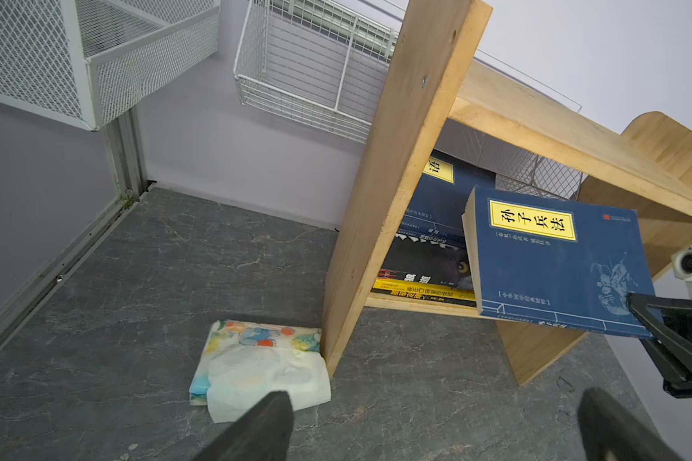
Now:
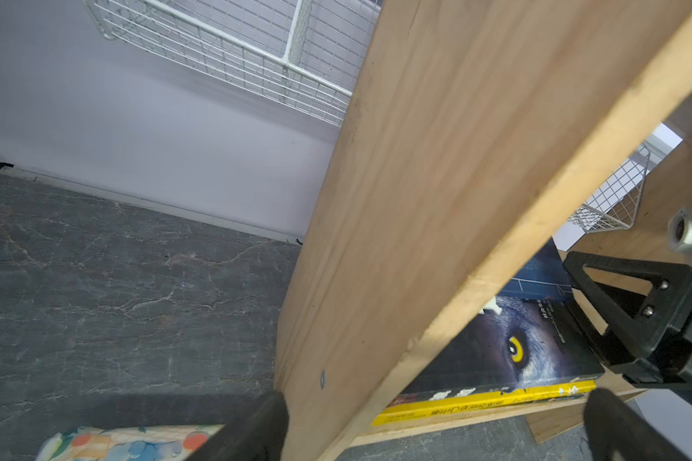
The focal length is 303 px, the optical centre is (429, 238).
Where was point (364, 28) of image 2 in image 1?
[378, 78]
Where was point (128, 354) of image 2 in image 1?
[239, 292]
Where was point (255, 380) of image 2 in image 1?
[314, 313]
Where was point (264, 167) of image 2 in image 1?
[312, 174]
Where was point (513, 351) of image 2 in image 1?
[461, 268]
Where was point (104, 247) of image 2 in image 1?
[216, 231]
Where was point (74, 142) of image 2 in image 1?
[196, 164]
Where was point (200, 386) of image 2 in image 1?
[281, 313]
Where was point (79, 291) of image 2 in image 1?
[207, 255]
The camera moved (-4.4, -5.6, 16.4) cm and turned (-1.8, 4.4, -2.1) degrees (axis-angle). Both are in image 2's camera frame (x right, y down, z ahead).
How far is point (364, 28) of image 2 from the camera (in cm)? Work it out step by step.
In image 1: (378, 78)
Lens distortion: small, but non-square pixels can throw off triangulation
Depth by eye ≈ 35.1 cm
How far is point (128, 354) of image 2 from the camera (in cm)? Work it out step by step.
In image 1: (239, 292)
Lens distortion: small
Without the rotation = (239, 292) rotated by (1.8, -4.4, 2.1) degrees = (204, 277)
Shift in y = 277 - 354 = -77 px
Pixels from centre = 277 - 238 = 39 px
Depth = (focal length × move down - pixels from centre × move ahead) / shift = (303 × (-5.6) - 39 × 16.4) / (-77) = (-1696.8 - 639.6) / (-77) = -2336.4 / (-77) = 30.3 cm
